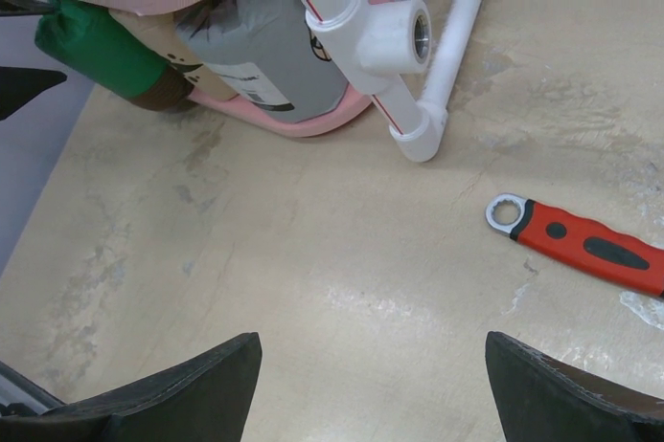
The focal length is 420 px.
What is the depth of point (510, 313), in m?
0.306
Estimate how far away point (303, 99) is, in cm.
36.8
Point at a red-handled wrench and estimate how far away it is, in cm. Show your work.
Pixel: (570, 238)
Endpoints: (626, 286), (643, 242)
Size in pixels = √((643 − 626)² + (286 − 242)²) = 47 px
Physical size ≈ 3.1 cm
Depth = focal length × physical size ÷ size in pixels = 420 × 3.1 ÷ 47 = 27.7 cm
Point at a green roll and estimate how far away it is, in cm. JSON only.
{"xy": [82, 37], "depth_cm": 38.9}
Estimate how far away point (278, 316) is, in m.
0.382
